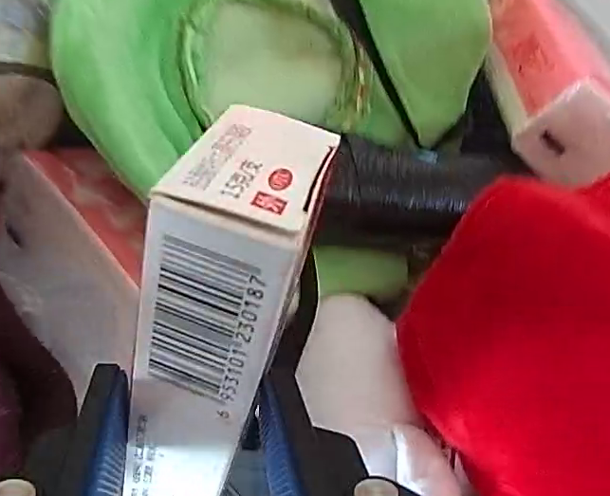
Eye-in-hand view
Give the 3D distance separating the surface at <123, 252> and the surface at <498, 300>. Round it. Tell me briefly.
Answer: About 4 inches apart.
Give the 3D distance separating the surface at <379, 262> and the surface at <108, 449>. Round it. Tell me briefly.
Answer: About 5 inches apart.
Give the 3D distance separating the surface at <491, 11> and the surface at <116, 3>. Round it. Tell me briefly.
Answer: About 8 inches apart.
